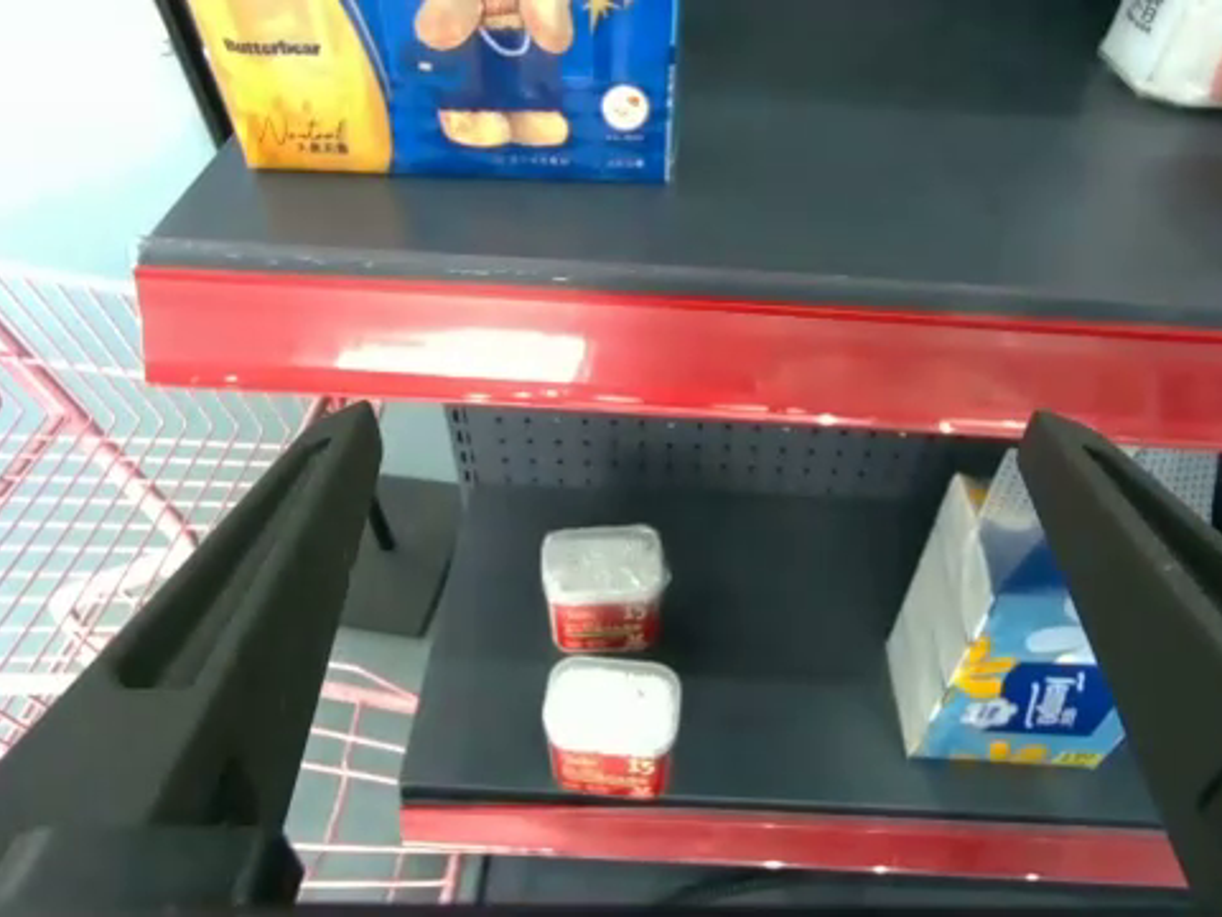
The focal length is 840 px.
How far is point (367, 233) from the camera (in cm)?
28.7
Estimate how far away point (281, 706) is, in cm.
9.1
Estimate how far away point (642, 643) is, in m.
0.640
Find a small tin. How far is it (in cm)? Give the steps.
Position in the image: (602, 592)
Edge pixels: (543, 589), (665, 589)
Size in pixels = 665 - 543 = 122 px
Real size ≈ 8.8 cm
Depth = focal length · real size / size in pixels = 840 · 8.8 / 122 = 60.6 cm
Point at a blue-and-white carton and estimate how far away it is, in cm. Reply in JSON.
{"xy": [1014, 638], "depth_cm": 48.0}
